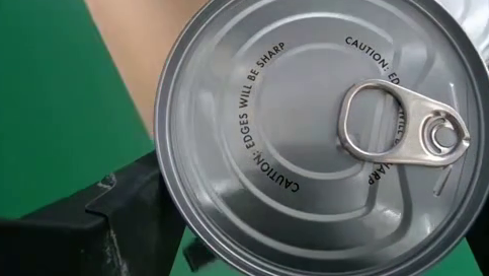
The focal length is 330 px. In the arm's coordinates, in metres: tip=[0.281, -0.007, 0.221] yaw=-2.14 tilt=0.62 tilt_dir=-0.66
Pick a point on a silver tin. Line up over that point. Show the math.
Silver tin: pixel (327, 116)
Spot straight below the gripper: (326, 151)
Gap right in the image ≈ -0.005 m
Gap up in the image ≈ 0.006 m
Image right, in the arm's axes = (cos(yaw), sin(yaw)) = (cos(-2.14), sin(-2.14)) = (-0.539, -0.842)
Image up, in the arm's axes = (-sin(yaw), cos(yaw)) = (0.842, -0.539)
Move = gap right × image right + gap up × image up = -0.005 × (-0.539, -0.842) + 0.006 × (0.842, -0.539) = (0.008, 0.001) m
Target = tip + move = (0.281, -0.007) + (0.008, 0.001) = (0.289, -0.006) m
Distance to move = √(0.008² + 0.001²) = 0.008 m
Lined up already (within 0.02 m)? 0.008 < 0.02, so yes
